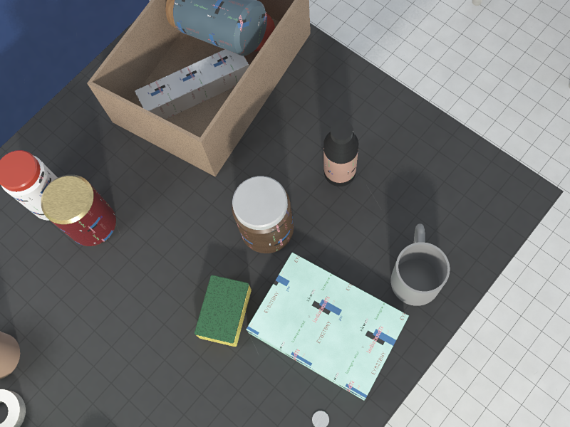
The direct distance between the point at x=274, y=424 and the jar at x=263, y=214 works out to 28.6 centimeters.
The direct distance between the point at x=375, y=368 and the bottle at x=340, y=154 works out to 29.4 centimeters.
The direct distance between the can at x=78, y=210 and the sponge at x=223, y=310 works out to 24.1 centimeters.
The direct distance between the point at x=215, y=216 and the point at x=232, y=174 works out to 7.3 centimeters.
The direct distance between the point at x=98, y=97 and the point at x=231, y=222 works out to 27.5 centimeters.
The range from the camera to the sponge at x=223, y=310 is 89.5 centimeters.
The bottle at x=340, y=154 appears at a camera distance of 88.8 centimeters.
